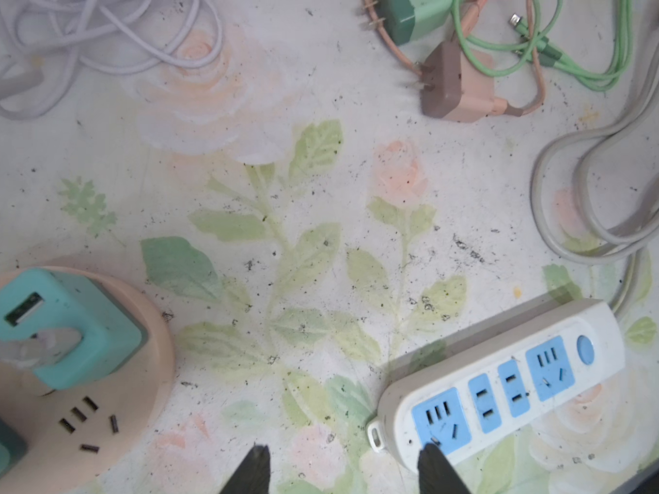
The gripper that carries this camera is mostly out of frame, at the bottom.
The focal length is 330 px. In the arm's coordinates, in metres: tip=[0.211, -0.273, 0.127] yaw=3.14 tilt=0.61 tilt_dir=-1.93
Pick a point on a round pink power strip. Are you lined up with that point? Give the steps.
Round pink power strip: pixel (58, 465)
Going straight down, the gripper lands at: (304, 384)
Gap right in the picture ≈ -0.116 m
Gap up in the picture ≈ -0.022 m
Picture right, in the arm's axes = (cos(yaw), sin(yaw)) = (cos(3.14), sin(3.14)) = (-1.000, 0.002)
Picture up, in the arm's axes = (-sin(yaw), cos(yaw)) = (-0.002, -1.000)
Move = gap right * picture right + gap up * picture up = -0.116 * (-1.000, 0.002) + (-0.022) * (-0.002, -1.000) = (0.116, 0.022) m
Target = tip + move = (0.211, -0.273) + (0.116, 0.022) = (0.327, -0.251) m
Length of the move = sqrt(0.116^2 + 0.022^2) = 0.118 m
Lined up (within 0.02 m)? 0.118 >= 0.02, so no
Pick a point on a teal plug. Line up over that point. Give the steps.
Teal plug: pixel (48, 299)
Going straight down, the gripper lands at: (304, 384)
Gap right in the picture ≈ -0.101 m
Gap up in the picture ≈ 0.048 m
Picture right, in the arm's axes = (cos(yaw), sin(yaw)) = (cos(3.14), sin(3.14)) = (-1.000, 0.002)
Picture up, in the arm's axes = (-sin(yaw), cos(yaw)) = (-0.002, -1.000)
Move = gap right * picture right + gap up * picture up = -0.101 * (-1.000, 0.002) + 0.048 * (-0.002, -1.000) = (0.101, -0.048) m
Target = tip + move = (0.211, -0.273) + (0.101, -0.048) = (0.312, -0.321) m
Length of the move = sqrt(0.101^2 + (-0.048)^2) = 0.112 m
Lined up already (within 0.02 m)? 0.112 >= 0.02, so no
